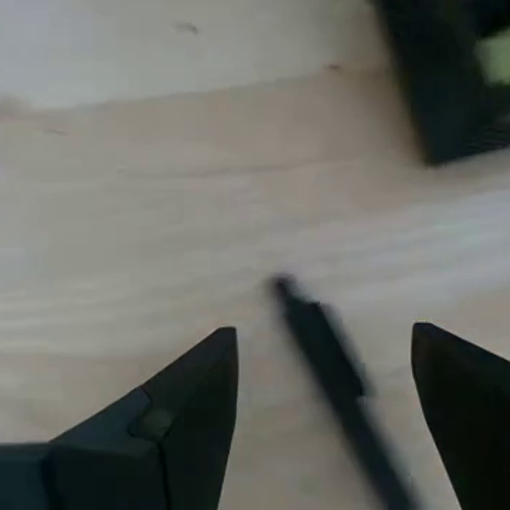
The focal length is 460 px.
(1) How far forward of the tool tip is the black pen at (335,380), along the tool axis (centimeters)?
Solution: 1 centimeter
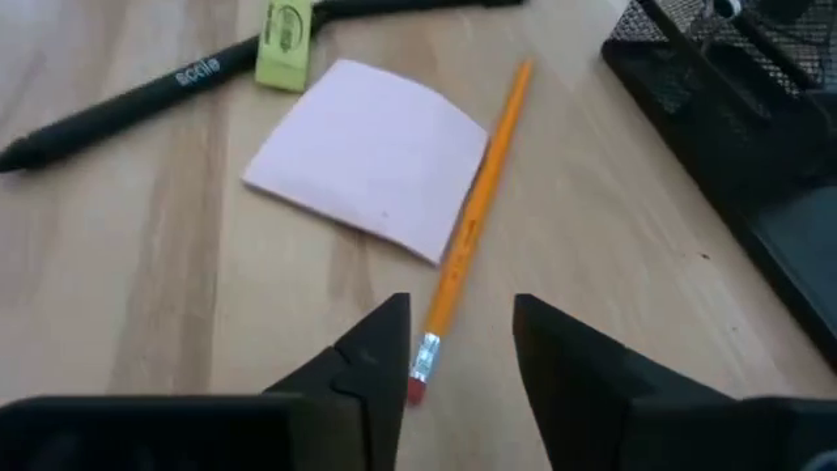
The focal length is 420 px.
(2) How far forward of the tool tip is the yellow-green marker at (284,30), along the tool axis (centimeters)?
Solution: 10 centimeters
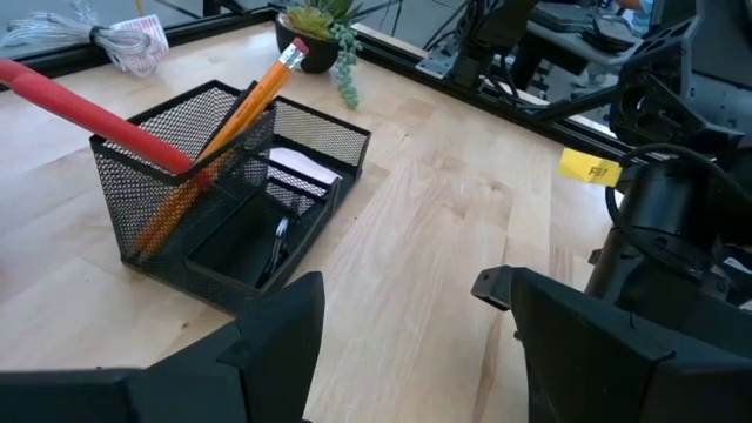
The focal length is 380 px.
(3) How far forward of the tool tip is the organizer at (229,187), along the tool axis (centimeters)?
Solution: 16 centimeters
